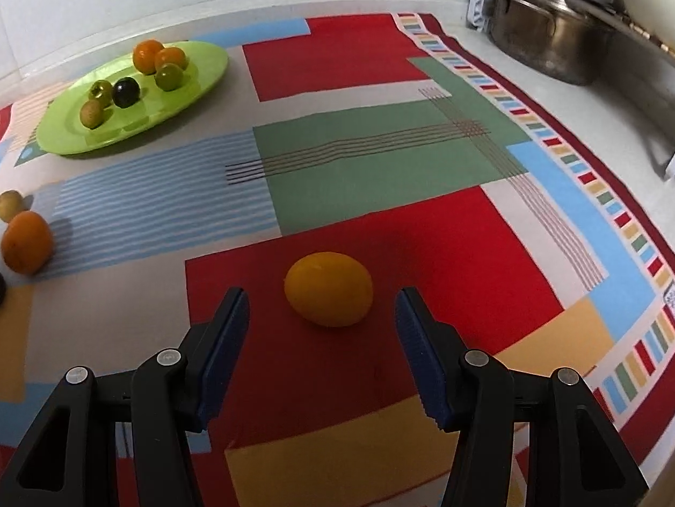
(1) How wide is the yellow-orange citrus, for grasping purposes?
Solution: roughly 3.8 cm
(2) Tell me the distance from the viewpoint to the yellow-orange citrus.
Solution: roughly 12.9 cm
